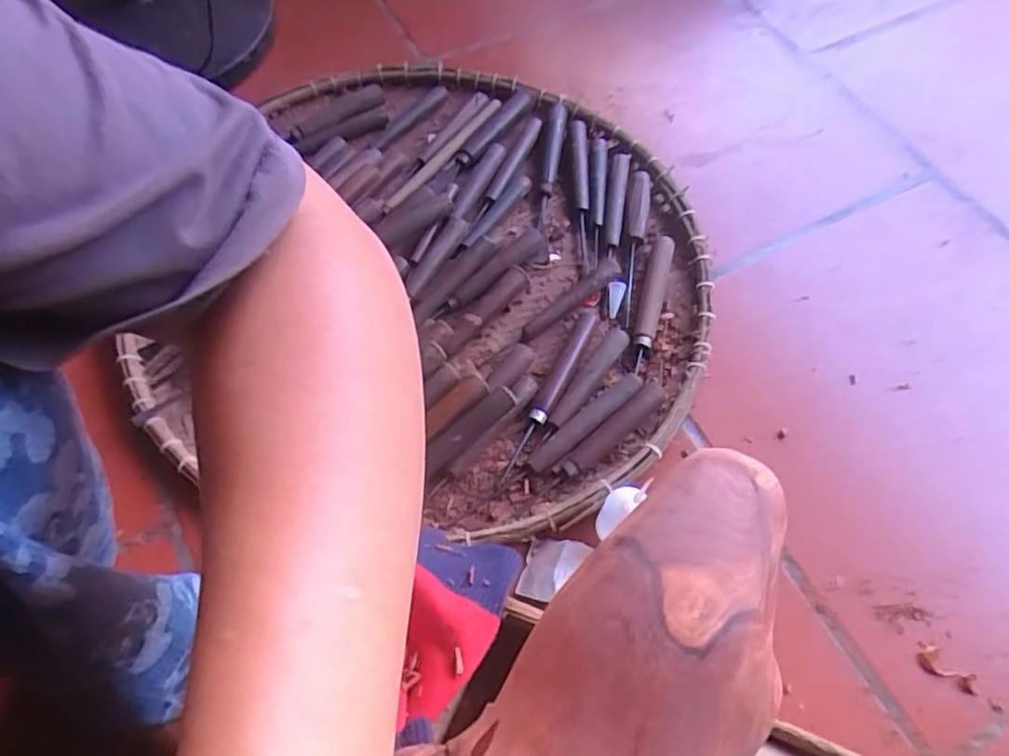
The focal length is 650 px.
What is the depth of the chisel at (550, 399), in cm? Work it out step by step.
Opposite edges: (596, 308), (493, 494)
Actual span ≈ 18.0 cm
Span in the image = sqrt((596 - 493)^2 + (494 - 308)^2) = 213 px
Depth = focal length * actual span / span in the image = 650 * 18.0 / 213 = 54.9 cm
